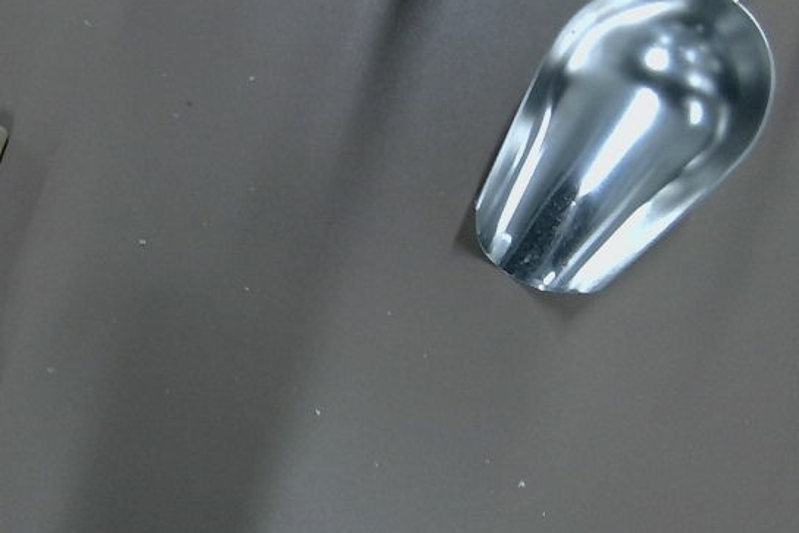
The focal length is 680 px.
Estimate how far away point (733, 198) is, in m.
0.32
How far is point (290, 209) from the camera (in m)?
0.32
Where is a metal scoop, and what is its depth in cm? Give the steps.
Position in the image: (644, 106)
Endpoints: (577, 13), (732, 168)
Span in the image = √((732 - 577)² + (168 - 13)²) = 219 px
Actual span ≈ 9.4 cm
Depth = focal length × actual span / span in the image = 680 × 9.4 / 219 = 29.2 cm
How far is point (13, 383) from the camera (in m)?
0.32
